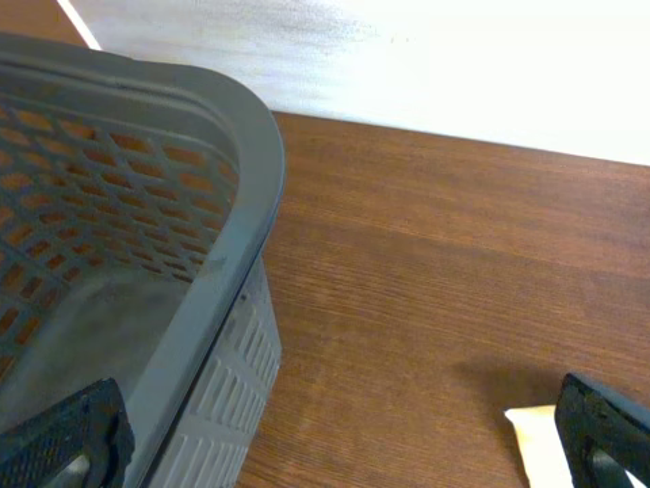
- how about the point at (570, 224), is it farther than 100 centimeters from the camera
(yes/no)
- no
- what is distance between the point at (117, 68) and the point at (494, 415)
Report lengths in cm. Answer in a sentence.
- The direct distance between the point at (117, 68) and the point at (494, 415) works out to 38.6 centimeters.
- Estimate the distance between the camera and the point at (117, 68). Report lengths in cm. Answer in a sentence.
- The point at (117, 68) has a depth from the camera of 22.4 centimeters.
- Report the depth difference of the point at (543, 327) with respect to the point at (229, 189). Report lengths in cm. Answer in a sentence.
- The front-to-back separation from the point at (229, 189) back to the point at (543, 327) is 15.2 centimeters.
- Is the point at (603, 279) further away from the camera than the point at (194, 53)? (yes/no)
- no
- Depth to the point at (494, 415), please. Report lengths in cm. Answer in a sentence.
- The point at (494, 415) sits 38.4 centimeters from the camera.
- Measure how far the point at (603, 279) and the point at (194, 53) are from each other. Report lengths in cm. Answer in a sentence.
- Measured point to point, the point at (603, 279) and the point at (194, 53) are 54.9 centimeters apart.
- Give the 3D distance separating the point at (543, 327) and the point at (570, 224). Report lengths in cm. Answer in a sentence.
- Taking depth into account, the point at (543, 327) and the point at (570, 224) are 12.7 centimeters apart.
